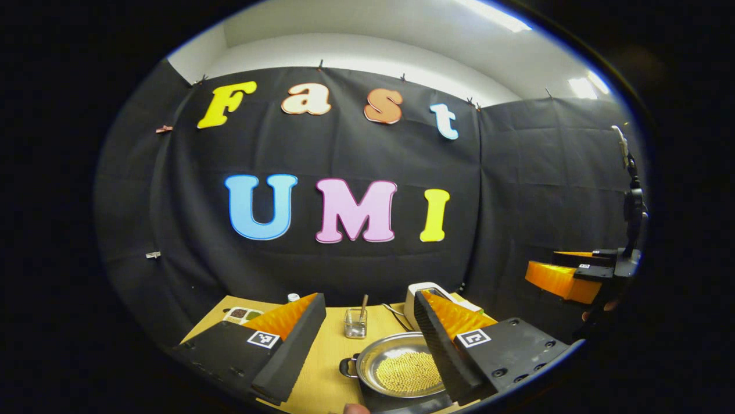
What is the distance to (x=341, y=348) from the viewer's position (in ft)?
1.391

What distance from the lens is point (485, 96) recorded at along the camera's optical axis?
1.087m

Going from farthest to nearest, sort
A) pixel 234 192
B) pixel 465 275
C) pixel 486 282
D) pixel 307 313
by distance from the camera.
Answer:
pixel 465 275
pixel 486 282
pixel 234 192
pixel 307 313

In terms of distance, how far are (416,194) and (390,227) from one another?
0.739 ft

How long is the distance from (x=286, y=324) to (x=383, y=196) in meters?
0.774

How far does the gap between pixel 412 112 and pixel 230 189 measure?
101.3cm

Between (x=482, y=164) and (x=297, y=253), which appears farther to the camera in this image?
(x=482, y=164)

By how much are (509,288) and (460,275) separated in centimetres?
33.7

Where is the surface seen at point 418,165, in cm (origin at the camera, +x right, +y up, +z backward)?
(25.6, 23.7, -88.7)

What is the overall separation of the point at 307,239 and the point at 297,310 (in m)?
0.691

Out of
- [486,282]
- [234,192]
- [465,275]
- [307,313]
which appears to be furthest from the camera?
[465,275]

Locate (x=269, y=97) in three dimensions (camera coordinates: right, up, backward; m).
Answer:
(-0.488, 0.623, -0.687)

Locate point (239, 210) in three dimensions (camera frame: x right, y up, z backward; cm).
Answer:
(-55.1, -1.6, -66.8)

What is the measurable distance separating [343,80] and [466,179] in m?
0.951

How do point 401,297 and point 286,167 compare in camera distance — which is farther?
point 401,297

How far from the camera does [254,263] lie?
688 millimetres

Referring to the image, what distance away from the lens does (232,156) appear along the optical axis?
0.651 meters

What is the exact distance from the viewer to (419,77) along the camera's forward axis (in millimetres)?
931

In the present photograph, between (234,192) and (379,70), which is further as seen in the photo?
(379,70)

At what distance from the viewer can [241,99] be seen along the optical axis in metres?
0.638

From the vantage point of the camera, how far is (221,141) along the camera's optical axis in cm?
62.8

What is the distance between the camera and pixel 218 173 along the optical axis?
0.631 meters

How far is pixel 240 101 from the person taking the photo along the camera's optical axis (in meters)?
0.638
